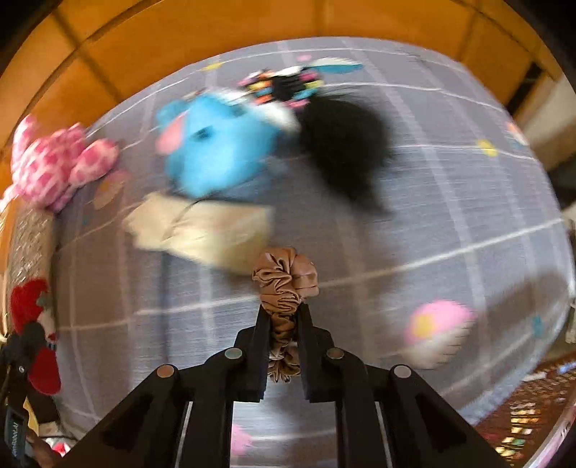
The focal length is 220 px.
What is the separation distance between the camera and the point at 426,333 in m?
0.125

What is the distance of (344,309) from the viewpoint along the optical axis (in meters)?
0.137

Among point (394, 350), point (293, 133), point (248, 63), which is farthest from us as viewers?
point (248, 63)

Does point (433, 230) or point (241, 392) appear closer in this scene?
point (241, 392)

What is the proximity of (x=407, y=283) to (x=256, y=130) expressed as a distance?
0.477ft

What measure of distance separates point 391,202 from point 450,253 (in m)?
0.063

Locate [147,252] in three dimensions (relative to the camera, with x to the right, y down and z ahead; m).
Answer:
(-0.116, 0.002, 0.164)

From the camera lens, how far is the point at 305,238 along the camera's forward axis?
6.00 inches

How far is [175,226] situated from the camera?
150 millimetres

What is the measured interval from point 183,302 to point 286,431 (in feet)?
0.397

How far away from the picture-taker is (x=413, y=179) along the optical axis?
15.5 centimetres

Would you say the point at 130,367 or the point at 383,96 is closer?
the point at 130,367

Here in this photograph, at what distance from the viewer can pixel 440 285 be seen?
132mm

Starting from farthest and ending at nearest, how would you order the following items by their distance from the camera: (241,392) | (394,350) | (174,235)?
(174,235) → (394,350) → (241,392)

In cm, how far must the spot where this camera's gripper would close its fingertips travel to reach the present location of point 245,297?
3.2

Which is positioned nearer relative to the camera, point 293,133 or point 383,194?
point 383,194

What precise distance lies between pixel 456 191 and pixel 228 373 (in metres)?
0.214

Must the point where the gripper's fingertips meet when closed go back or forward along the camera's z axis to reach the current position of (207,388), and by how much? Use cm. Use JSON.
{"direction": "back", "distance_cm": 7.2}

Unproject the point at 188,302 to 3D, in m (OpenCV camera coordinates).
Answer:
(-0.069, 0.038, 0.149)

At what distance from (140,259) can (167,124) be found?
5.14 inches

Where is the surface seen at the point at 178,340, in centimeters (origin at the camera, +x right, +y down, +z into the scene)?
(-7.8, 6.6, 14.3)

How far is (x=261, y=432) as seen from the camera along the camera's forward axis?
11.8 cm

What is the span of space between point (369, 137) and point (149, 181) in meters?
0.203

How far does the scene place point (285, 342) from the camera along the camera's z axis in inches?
4.01

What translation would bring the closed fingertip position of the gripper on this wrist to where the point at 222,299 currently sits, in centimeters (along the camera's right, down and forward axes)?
(-4.3, -0.3, 1.9)

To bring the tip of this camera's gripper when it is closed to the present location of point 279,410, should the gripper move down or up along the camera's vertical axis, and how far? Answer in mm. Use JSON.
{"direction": "down", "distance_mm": 72}

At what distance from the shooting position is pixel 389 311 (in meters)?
0.133
